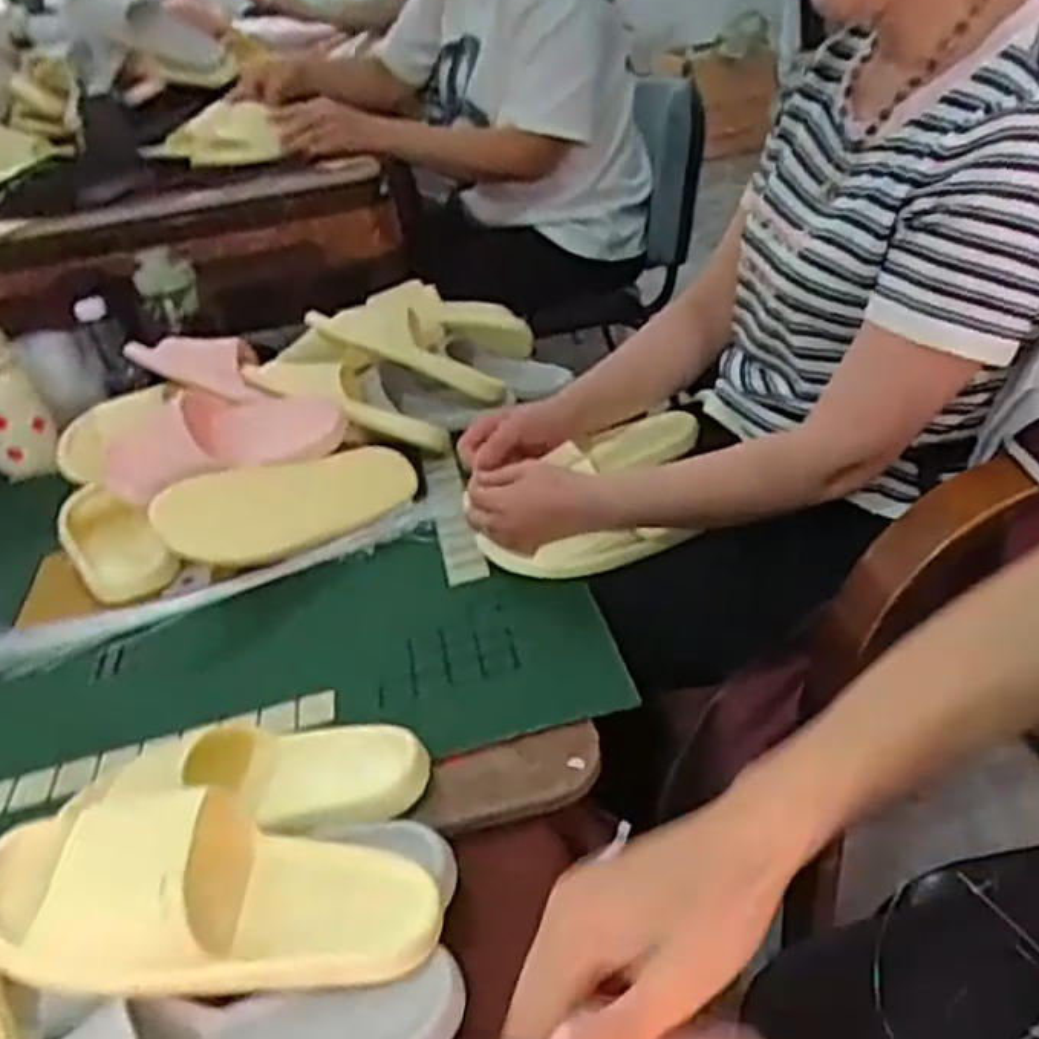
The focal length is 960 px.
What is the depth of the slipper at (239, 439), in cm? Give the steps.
Opposite edges: (102, 474), (340, 408)
Actual size parallel to the image plane ≈ 27.1 cm
Size in the image = sqrt((340 - 102)^2 + (474 - 408)^2) = 247 px
Depth = focal length * actual size / size in the image = 960 * 27.1 / 247 = 105.3 cm
